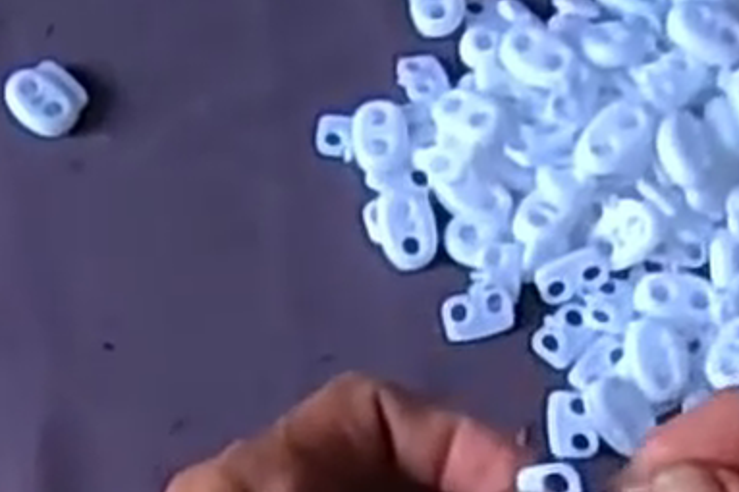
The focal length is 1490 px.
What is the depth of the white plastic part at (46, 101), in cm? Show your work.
Opposite edges: (3, 100), (90, 100)
True size ≈ 2.5 cm
Size in the image = 90 - 3 = 87 px
Depth = focal length · true size / size in the image = 1490 · 2.5 / 87 = 42.8 cm
